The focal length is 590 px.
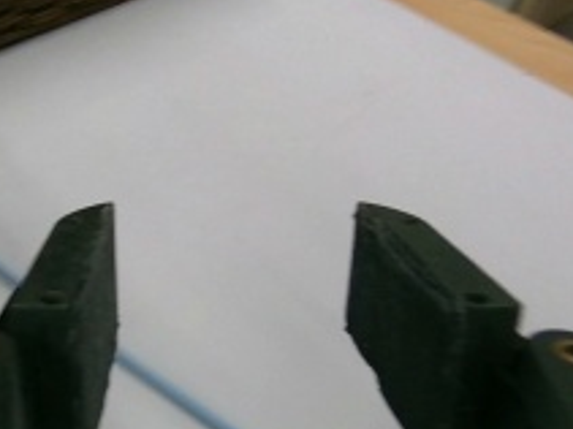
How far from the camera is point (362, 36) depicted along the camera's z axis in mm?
401

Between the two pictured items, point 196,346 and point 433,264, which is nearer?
point 433,264

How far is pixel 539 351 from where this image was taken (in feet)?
0.238

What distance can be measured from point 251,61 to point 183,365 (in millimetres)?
208

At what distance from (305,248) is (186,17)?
200mm

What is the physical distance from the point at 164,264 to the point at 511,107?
0.231 meters

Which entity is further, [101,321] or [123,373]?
[123,373]

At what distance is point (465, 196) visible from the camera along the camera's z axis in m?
0.317

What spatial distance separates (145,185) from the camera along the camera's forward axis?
28.8 centimetres

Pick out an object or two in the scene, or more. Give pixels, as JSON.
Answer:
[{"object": "hanger wire", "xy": [180, 403]}]

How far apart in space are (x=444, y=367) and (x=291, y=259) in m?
0.197

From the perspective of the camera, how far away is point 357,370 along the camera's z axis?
24.2 centimetres

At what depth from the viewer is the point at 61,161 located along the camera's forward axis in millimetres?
290

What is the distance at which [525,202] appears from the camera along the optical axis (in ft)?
1.050

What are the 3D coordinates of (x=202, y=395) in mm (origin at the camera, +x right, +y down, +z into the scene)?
(-33, 69, 224)

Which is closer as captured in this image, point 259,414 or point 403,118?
point 259,414

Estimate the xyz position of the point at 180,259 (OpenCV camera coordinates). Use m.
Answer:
(-0.048, 0.020, 0.263)

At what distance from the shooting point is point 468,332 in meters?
0.074
